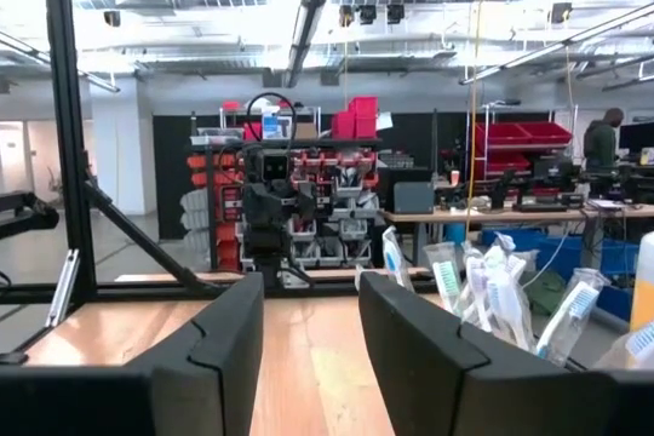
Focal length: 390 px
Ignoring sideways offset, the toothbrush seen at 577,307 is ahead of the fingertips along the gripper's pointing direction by 187 millimetres.
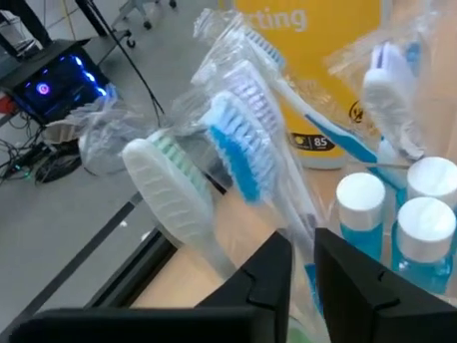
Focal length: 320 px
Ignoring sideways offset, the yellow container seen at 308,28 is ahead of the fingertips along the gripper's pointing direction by 109 millimetres.
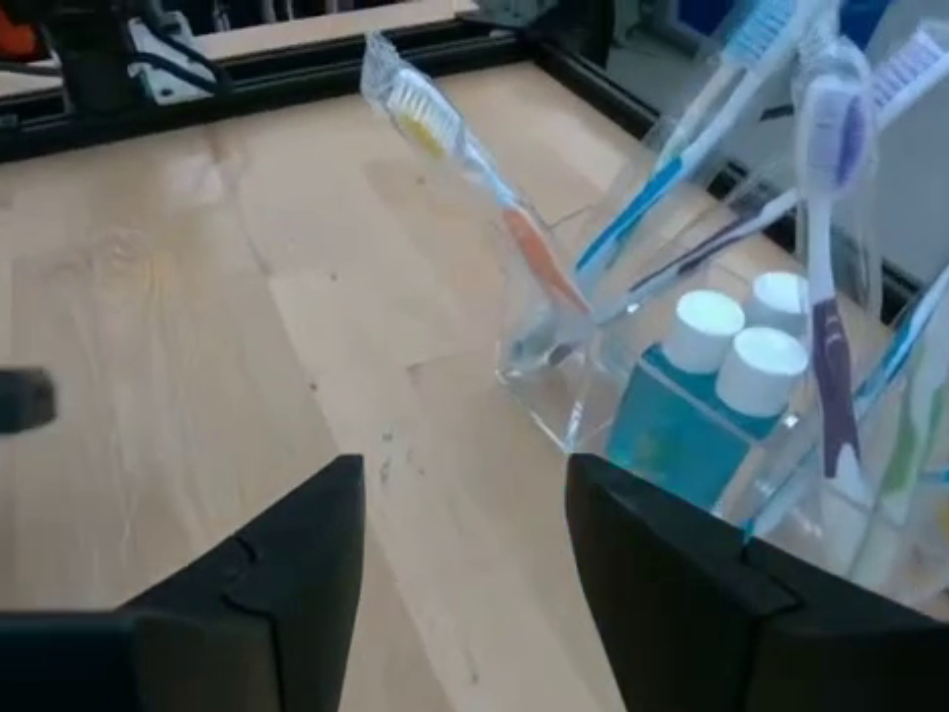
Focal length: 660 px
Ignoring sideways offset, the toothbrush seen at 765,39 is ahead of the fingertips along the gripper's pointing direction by 141 millimetres.
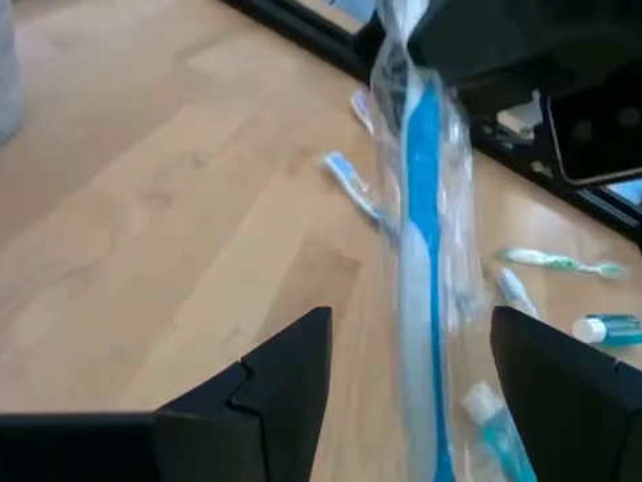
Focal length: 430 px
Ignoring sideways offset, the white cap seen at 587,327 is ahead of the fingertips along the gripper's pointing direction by 252 millimetres.
